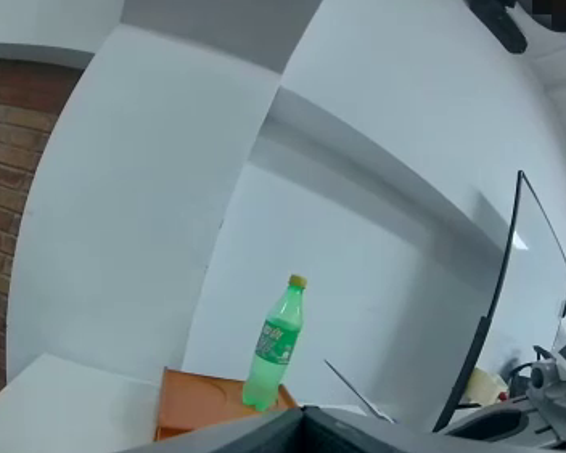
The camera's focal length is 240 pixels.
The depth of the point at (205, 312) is 626 millimetres.
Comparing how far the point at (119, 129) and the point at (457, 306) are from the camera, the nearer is the point at (119, 129).
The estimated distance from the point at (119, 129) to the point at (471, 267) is 1395 millimetres.
